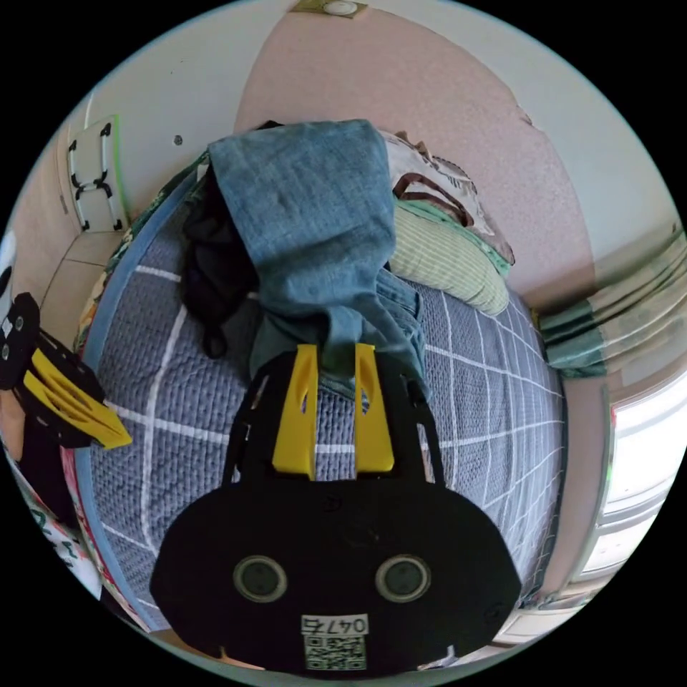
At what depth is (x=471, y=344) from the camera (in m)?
0.466

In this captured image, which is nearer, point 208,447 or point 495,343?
point 208,447

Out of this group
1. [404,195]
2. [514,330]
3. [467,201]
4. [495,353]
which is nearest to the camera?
[404,195]

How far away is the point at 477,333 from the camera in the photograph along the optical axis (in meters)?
0.497

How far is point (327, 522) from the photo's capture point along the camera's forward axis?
0.040 meters

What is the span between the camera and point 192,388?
0.610 feet

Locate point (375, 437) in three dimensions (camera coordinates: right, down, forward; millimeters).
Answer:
(11, 32, 68)

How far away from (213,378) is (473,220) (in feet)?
1.826

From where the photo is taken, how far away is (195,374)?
0.192m

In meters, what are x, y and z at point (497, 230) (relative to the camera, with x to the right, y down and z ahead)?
(0.422, -0.325, 0.403)

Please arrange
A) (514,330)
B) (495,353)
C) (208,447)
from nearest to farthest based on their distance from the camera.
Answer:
(208,447) < (495,353) < (514,330)

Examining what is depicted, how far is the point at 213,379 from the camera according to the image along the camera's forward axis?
0.656 ft

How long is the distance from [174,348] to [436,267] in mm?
458

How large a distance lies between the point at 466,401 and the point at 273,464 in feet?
1.488

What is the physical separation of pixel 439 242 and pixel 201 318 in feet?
1.382

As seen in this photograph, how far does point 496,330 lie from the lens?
57.3cm

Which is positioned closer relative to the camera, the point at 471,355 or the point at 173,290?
the point at 173,290

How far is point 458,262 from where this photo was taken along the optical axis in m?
0.368

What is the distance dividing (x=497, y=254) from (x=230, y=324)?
0.597 meters

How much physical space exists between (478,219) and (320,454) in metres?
0.575

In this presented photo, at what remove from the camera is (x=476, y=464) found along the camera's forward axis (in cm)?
35.8

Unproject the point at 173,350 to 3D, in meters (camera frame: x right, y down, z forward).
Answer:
(-0.200, 0.003, 0.184)
